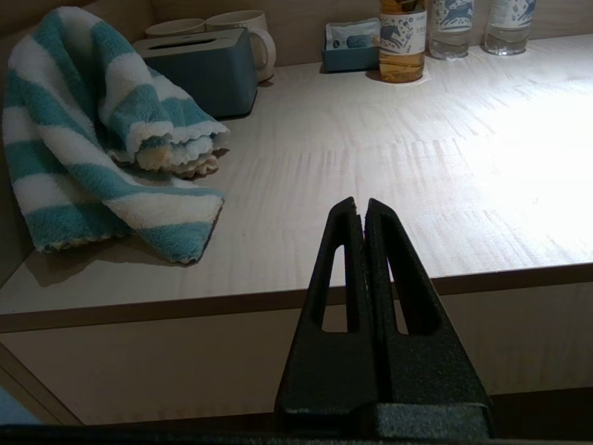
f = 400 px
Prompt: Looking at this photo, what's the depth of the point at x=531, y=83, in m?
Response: Around 0.517 metres

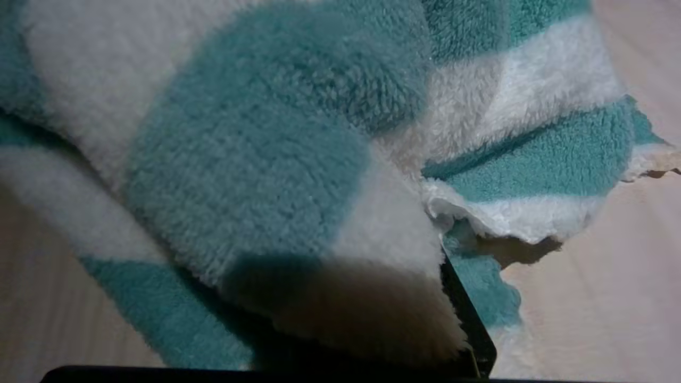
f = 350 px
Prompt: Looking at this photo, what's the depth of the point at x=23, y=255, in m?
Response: Around 0.143 metres

